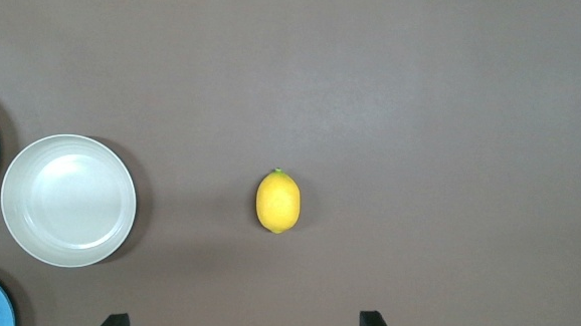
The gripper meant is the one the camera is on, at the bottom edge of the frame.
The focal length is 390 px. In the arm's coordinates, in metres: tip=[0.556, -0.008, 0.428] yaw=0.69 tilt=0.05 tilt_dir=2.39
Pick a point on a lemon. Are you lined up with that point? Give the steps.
Lemon: at (279, 194)
Where the gripper would land: (263, 200)
Offset right in the image ≈ 0.024 m
Offset up in the image ≈ 0.010 m
Image right, in the arm's axes = (cos(yaw), sin(yaw)) = (cos(0.69), sin(0.69)) = (0.771, 0.637)
Image up, in the arm's axes = (-sin(yaw), cos(yaw)) = (-0.637, 0.771)
Move = offset right · image right + offset up · image up = 0.024 · (0.771, 0.637) + 0.010 · (-0.637, 0.771) = (0.012, 0.023) m
Target = tip + move = (0.556, -0.008) + (0.012, 0.023) = (0.568, 0.015) m
Distance to move = √(0.012² + 0.023²) = 0.026 m
Lined up (within 0.02 m)? 0.026 ≥ 0.02, so no
